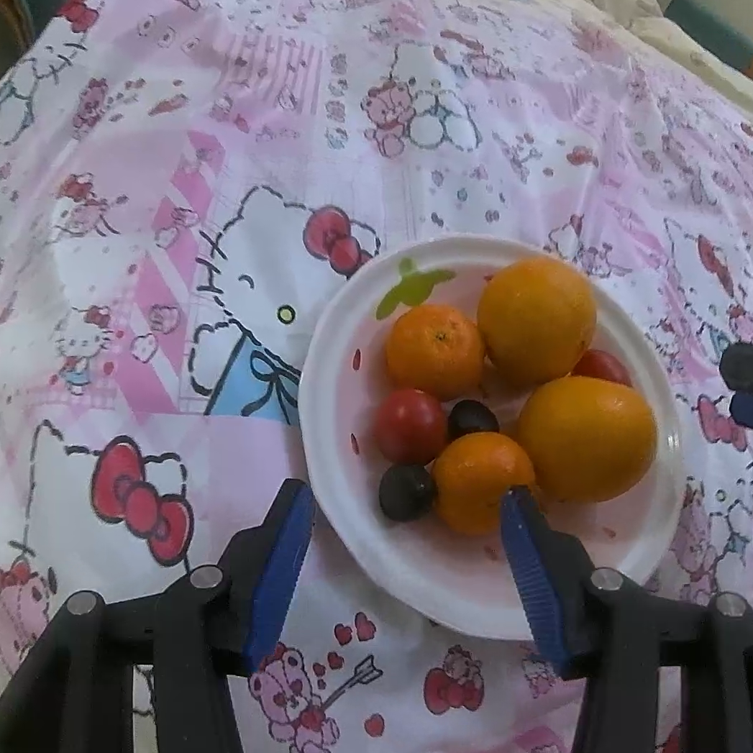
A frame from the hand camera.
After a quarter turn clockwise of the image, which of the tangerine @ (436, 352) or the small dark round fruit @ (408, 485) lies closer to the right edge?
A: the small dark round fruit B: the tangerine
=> B: the tangerine
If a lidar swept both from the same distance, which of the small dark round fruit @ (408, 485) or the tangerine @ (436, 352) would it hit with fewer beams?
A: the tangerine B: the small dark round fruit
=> B: the small dark round fruit
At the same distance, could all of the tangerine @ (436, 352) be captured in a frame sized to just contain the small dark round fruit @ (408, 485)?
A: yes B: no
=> B: no
